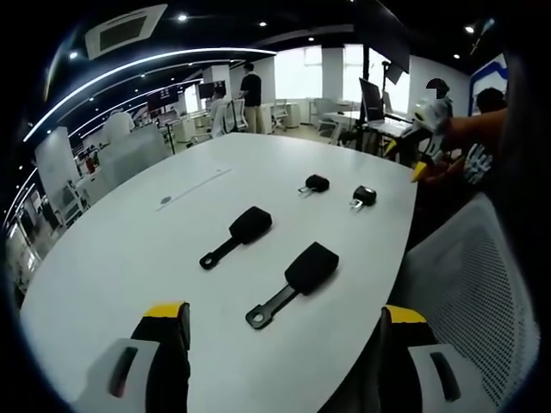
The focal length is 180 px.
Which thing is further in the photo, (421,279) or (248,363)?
(421,279)

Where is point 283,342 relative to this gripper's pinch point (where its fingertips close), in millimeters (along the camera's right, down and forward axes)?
(-4, 96, 74)

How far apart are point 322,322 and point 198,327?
171 millimetres

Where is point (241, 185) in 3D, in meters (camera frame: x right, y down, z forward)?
(-0.119, -0.094, 0.497)

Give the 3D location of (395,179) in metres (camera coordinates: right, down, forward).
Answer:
(0.360, -0.127, 0.499)

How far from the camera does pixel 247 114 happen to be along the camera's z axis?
3.052m

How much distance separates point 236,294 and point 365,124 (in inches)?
35.91

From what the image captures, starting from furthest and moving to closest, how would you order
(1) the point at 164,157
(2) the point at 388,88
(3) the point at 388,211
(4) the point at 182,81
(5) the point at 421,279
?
(4) the point at 182,81 → (2) the point at 388,88 → (1) the point at 164,157 → (3) the point at 388,211 → (5) the point at 421,279

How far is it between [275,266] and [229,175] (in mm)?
378

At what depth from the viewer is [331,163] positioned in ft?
1.957

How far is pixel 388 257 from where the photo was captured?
10.96 inches

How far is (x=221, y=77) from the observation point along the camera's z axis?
3.506 m

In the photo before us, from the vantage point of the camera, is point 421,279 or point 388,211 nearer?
point 421,279

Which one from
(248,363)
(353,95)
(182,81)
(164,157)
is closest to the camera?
(248,363)

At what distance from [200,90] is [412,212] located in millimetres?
3966

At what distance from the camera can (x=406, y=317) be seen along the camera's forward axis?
0.239 ft

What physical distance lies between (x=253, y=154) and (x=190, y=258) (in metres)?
0.519

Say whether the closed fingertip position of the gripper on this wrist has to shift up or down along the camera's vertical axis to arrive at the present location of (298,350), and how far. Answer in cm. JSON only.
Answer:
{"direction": "down", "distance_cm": 10.3}

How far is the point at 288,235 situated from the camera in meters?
0.337

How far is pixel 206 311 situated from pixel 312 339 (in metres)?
0.153

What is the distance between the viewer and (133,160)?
77.5cm

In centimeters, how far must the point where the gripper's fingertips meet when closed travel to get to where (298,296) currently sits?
13.8

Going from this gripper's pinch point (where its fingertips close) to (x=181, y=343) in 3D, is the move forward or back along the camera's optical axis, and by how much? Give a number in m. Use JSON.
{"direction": "back", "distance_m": 0.056}

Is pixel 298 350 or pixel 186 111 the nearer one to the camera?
pixel 298 350

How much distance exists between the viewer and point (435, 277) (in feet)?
0.595

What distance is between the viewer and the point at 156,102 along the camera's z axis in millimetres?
2458

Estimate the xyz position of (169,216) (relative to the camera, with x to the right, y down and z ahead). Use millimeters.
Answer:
(-297, -7, 406)
